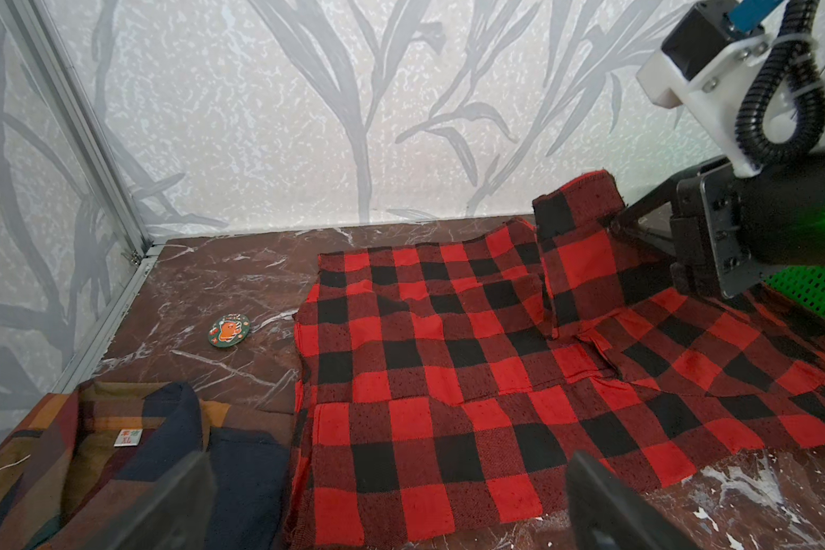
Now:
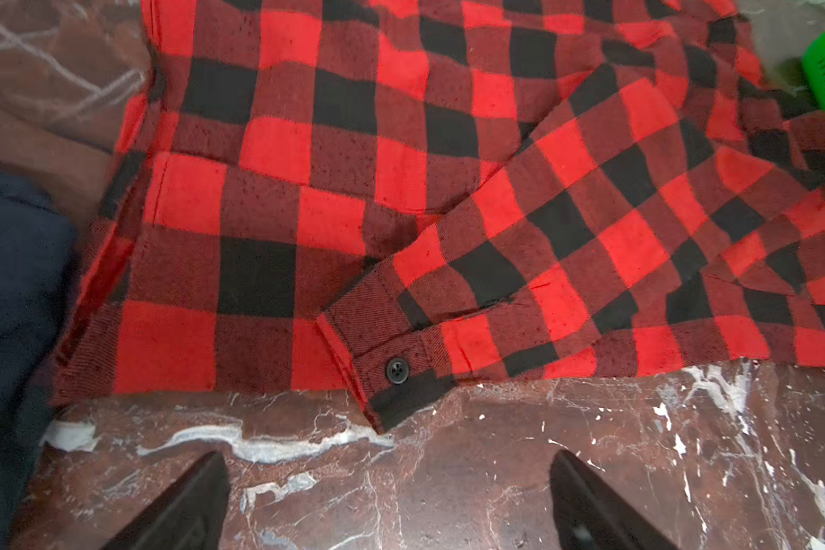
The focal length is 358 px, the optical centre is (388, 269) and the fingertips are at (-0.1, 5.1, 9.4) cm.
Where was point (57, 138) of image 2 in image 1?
[266, 413]
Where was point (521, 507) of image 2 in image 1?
out of view
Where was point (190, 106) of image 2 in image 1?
[322, 379]
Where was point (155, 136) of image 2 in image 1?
[309, 399]
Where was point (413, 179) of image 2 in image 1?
[451, 384]
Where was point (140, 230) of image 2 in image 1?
[312, 449]
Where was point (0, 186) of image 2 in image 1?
[256, 438]
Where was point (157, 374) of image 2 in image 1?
[335, 531]
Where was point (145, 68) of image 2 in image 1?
[296, 367]
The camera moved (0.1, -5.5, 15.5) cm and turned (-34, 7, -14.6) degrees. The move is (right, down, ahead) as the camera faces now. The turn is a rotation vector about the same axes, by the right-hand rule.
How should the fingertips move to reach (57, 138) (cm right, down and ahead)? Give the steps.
Match in image 1: (266, 413)
Lens distortion: small
Corrected for the turn = (266, 413) rotated by (34, -7, 14.6) degrees = (213, 154)
Disparity in x = 213 − 57 = 156 px
Pixels from centre = 213 − 388 = -175 px
Depth = (focal length × move right − pixels from centre × move ahead) ÷ disparity = (358 × 0.1 − (-175) × 15.5) ÷ 156 = (35.8 − (-2712.5)) ÷ 156 = 2748.3 ÷ 156 = 17.6 cm
Right of the camera ≈ -16.4 cm
Down from the camera ≈ -6.0 cm
Offset = (right, down, depth) − fingertips = (-16.4, -6.0, 17.6) − (-0.1, 5.1, 9.4) = (-16.3, -11.1, 8.2) cm
Between the fingers? no
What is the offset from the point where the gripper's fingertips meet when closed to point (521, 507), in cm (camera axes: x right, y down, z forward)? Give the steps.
Match in image 1: out of view, so can't triangulate
Estimated depth ≈ 20.9 cm
Right of the camera ≈ 7.8 cm
Down from the camera ≈ 13.1 cm
Offset = (right, down, depth) − fingertips = (7.8, 13.1, 20.9) − (-0.1, 5.1, 9.4) = (7.9, 8.0, 11.5) cm
Between the fingers? no
